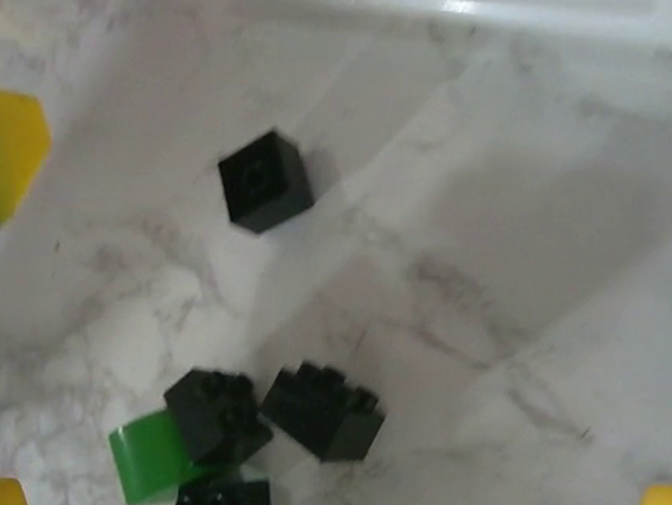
(1) What's the camera depth reading for the spot at pixel (72,75) in meters? Reply in plain English.
Solution: Around 0.380 metres.
(2) Depth of the spot at pixel (22,218) from the viewer in meters? Reply in plain English.
Solution: 0.370 metres from the camera.
(3) Report the depth value at the spot at pixel (533,444). Measure in meters. Reply in plain English.
Solution: Its depth is about 0.198 metres.
(4) Find the distance between the spot at pixel (50,352) and the camera. Measure in meters. Reply in plain English.
Solution: Looks like 0.327 metres.
